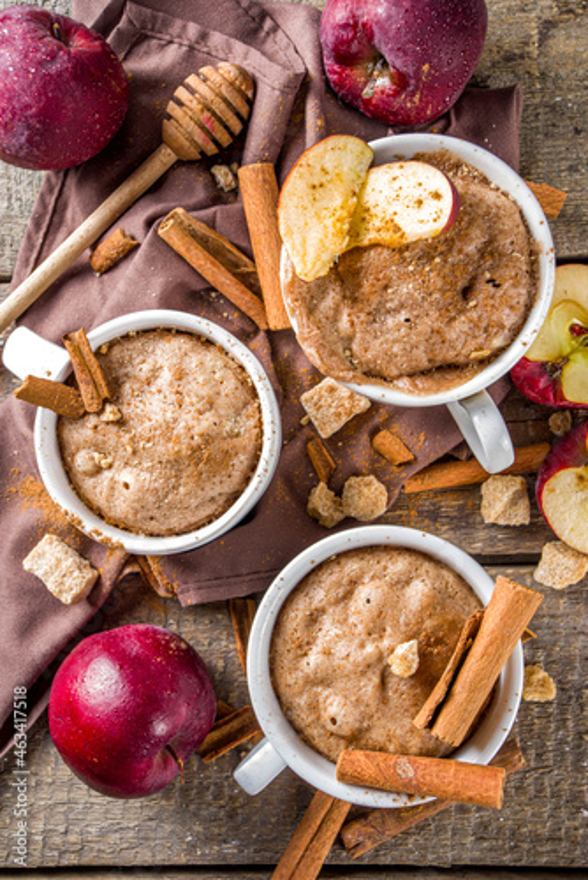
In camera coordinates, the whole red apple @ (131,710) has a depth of 36.3 cm.
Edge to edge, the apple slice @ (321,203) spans 2.5 cm.
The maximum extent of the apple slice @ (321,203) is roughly 4.9 cm.
